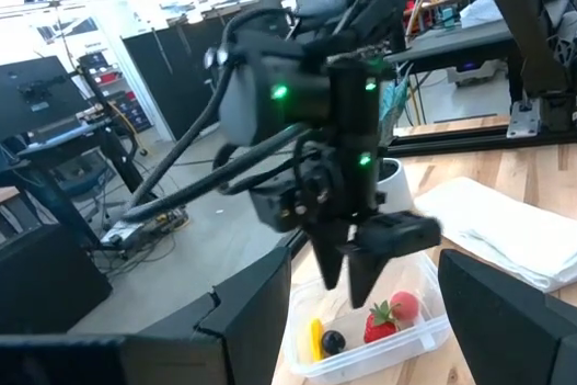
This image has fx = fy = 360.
How wide do my fingers need to spread to hold the berry located at column 404, row 302?
1) 1.0 centimeters
2) 5.4 centimeters
3) 3.1 centimeters
4) 1.8 centimeters
3)
Distance of the berry located at column 404, row 302 relative to the cloth located at column 545, row 247?
1) 16.4 centimeters
2) 7.6 centimeters
1)
